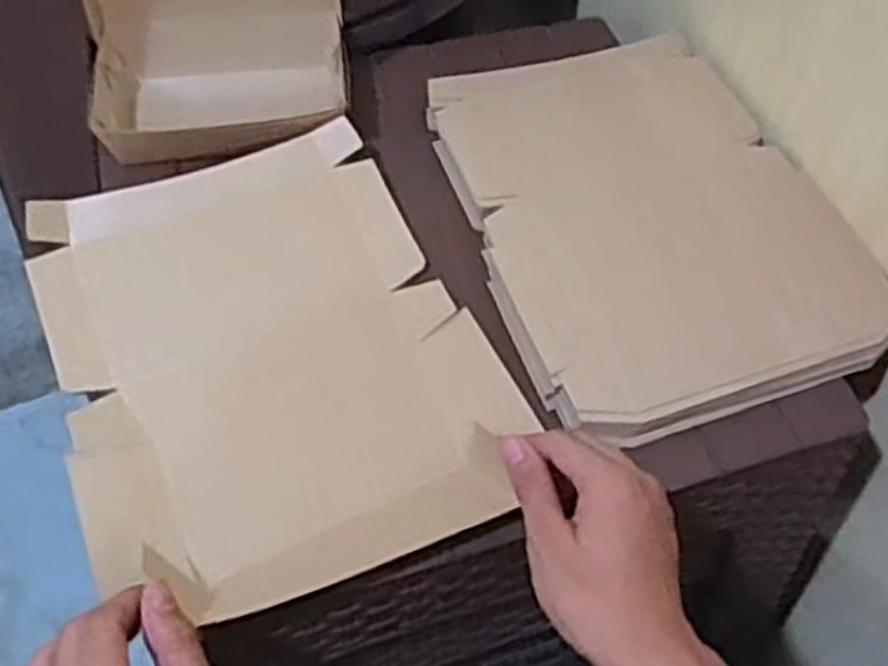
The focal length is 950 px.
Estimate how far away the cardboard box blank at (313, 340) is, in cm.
60.3
